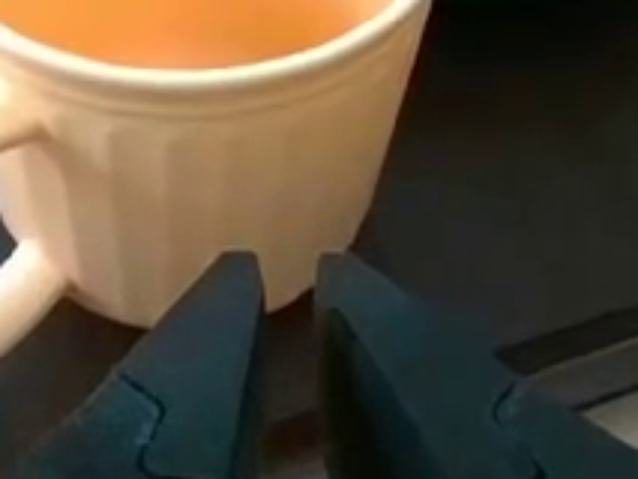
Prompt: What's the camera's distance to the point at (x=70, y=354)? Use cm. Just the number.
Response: 20.6

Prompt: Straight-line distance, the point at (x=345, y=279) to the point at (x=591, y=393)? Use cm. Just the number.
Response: 11.0

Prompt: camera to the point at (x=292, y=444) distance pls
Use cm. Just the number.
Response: 19.7

